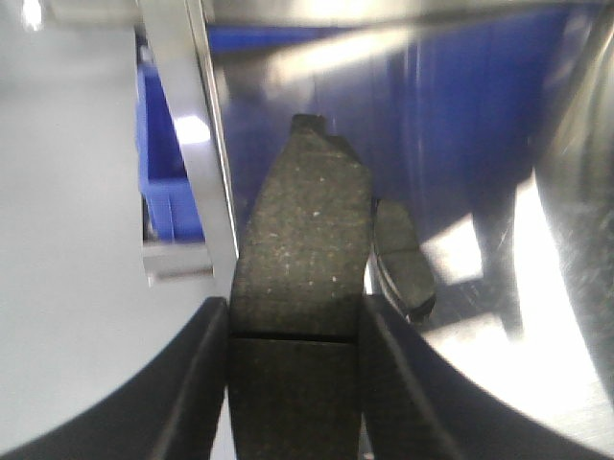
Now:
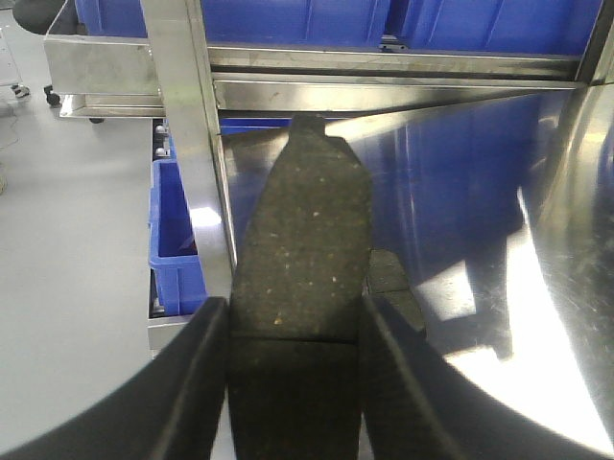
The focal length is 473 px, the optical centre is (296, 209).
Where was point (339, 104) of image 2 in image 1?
[342, 19]
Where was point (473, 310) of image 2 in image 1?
[481, 273]
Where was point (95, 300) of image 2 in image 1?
[87, 213]
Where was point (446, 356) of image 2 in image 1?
[455, 328]
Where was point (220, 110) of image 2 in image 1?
[208, 23]
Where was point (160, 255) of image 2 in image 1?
[150, 180]
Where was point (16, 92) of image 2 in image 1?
out of view
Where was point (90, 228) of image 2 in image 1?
[75, 137]
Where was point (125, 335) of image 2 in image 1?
[120, 249]
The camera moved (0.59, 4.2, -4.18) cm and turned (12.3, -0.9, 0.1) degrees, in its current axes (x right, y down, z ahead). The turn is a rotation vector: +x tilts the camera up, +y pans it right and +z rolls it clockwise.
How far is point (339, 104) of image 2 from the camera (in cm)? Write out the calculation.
Match in image 1: (342, 19)
Lens distortion: small
Without the rotation = (342, 19) rotated by (-12.3, 0.9, -0.1) degrees = (346, 129)
Shift in y = 129 - 104 = 25 px
Pixels from centre = 129 - 209 = -80 px
Depth = (focal length × move down - pixels from centre × move ahead) / shift = (473 × 4.2 - (-80) × (-4.18)) / 25 = (1986.6 - 334.4) / 25 = 1652.2 / 25 = 66.1 cm
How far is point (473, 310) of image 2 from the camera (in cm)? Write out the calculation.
Match in image 1: (481, 273)
Lens distortion: small
Without the rotation = (481, 273) rotated by (-12.3, 0.9, -0.1) degrees = (500, 382)
Shift in y = 382 - 310 = 72 px
Pixels from centre = 382 - 209 = 173 px
Depth = (focal length × move down - pixels from centre × move ahead) / shift = (473 × 4.2 - 173 × (-4.18)) / 72 = (1986.6 - (-723.14)) / 72 = 2709.74 / 72 = 37.6 cm
